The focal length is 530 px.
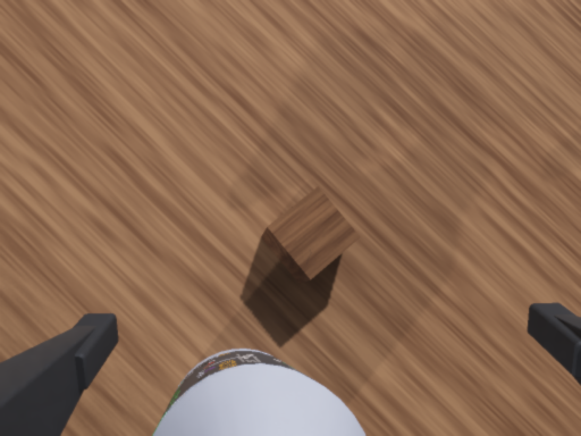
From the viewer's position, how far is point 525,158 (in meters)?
0.233

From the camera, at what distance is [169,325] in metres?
0.198

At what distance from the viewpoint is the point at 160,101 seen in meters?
0.214

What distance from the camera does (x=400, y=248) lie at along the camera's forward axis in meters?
0.217

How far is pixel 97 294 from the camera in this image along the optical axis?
0.197m

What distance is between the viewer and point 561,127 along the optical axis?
0.784ft

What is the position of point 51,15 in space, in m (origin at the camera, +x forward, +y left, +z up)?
(0.214, 0.097, 0.082)

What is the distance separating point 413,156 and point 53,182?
0.479 feet

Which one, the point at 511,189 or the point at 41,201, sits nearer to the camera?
the point at 41,201

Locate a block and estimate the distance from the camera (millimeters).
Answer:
[310,235], 188 millimeters

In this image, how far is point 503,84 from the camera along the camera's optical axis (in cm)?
23.9

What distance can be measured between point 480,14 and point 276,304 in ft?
0.536

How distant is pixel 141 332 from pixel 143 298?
13 millimetres

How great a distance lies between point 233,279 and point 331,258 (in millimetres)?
42

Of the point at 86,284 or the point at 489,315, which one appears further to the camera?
the point at 489,315

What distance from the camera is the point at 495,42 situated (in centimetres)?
24.2

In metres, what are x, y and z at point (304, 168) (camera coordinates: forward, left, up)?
(0.218, -0.006, 0.020)
